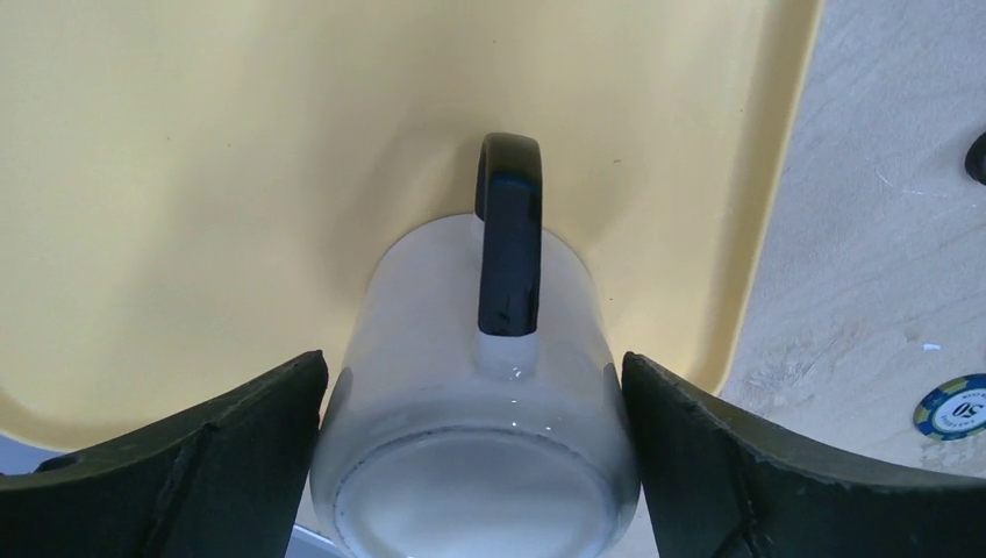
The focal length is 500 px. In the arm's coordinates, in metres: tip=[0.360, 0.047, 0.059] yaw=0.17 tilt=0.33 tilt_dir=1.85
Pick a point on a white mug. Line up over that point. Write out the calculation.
White mug: pixel (477, 384)
Where the gripper would land: (473, 365)
Error right in the picture ≈ 0.004 m
Error up in the picture ≈ 0.026 m, after correcting for the viewing angle (in raw pixels, the point is below the landing spot)
Picture right, in the arm's axes = (cos(yaw), sin(yaw)) = (cos(0.17), sin(0.17)) = (0.986, 0.169)
Picture up, in the arm's axes = (-sin(yaw), cos(yaw)) = (-0.169, 0.986)
Move = error right · picture right + error up · picture up = 0.004 · (0.986, 0.169) + 0.026 · (-0.169, 0.986) = (0.000, 0.026) m
Goal = tip + move = (0.360, 0.047) + (0.000, 0.026) = (0.360, 0.073) m
Length of the move = √(0.000² + 0.026²) = 0.026 m
Lined up before the move (within 0.02 m)? 0.026 ≥ 0.02, so no
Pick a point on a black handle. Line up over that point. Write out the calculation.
Black handle: pixel (508, 231)
Where the gripper would land: (473, 365)
Error right in the picture ≈ 0.010 m
Error up in the picture ≈ 0.053 m
Picture right, in the arm's axes = (cos(yaw), sin(yaw)) = (cos(0.17), sin(0.17)) = (0.986, 0.169)
Picture up, in the arm's axes = (-sin(yaw), cos(yaw)) = (-0.169, 0.986)
Move = error right · picture right + error up · picture up = 0.010 · (0.986, 0.169) + 0.053 · (-0.169, 0.986) = (0.001, 0.054) m
Goal = tip + move = (0.360, 0.047) + (0.001, 0.054) = (0.361, 0.101) m
Length of the move = √(0.001² + 0.054²) = 0.054 m
Lined up before the move (within 0.02 m)? 0.054 ≥ 0.02, so no
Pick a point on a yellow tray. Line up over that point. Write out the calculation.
Yellow tray: pixel (233, 176)
Where the gripper would land: (473, 365)
Error right in the picture ≈ -0.082 m
Error up in the picture ≈ 0.043 m
Picture right, in the arm's axes = (cos(yaw), sin(yaw)) = (cos(0.17), sin(0.17)) = (0.986, 0.169)
Picture up, in the arm's axes = (-sin(yaw), cos(yaw)) = (-0.169, 0.986)
Move = error right · picture right + error up · picture up = -0.082 · (0.986, 0.169) + 0.043 · (-0.169, 0.986) = (-0.088, 0.029) m
Goal = tip + move = (0.360, 0.047) + (-0.088, 0.029) = (0.272, 0.076) m
Length of the move = √((-0.088)² + 0.029²) = 0.093 m
Lined up before the move (within 0.02 m)? 0.093 ≥ 0.02, so no
